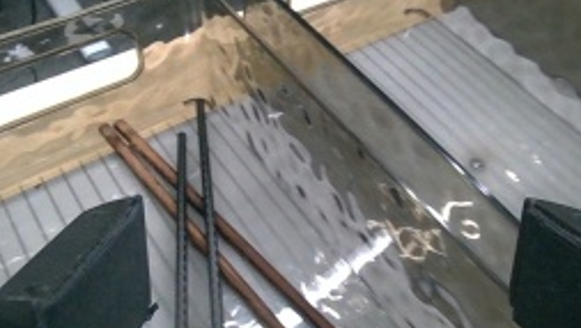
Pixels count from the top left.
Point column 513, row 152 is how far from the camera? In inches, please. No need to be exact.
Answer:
11 inches
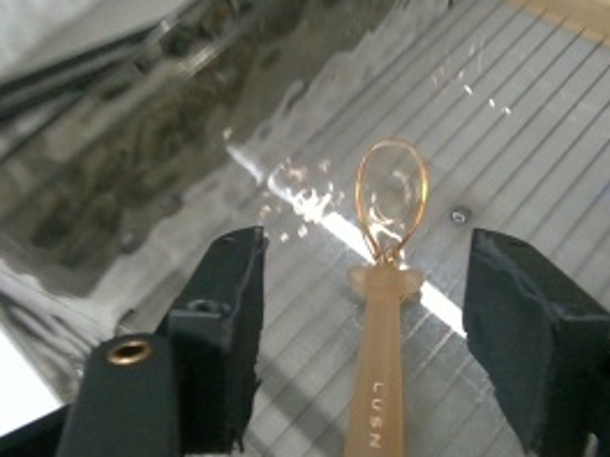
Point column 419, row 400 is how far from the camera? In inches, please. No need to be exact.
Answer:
7 inches
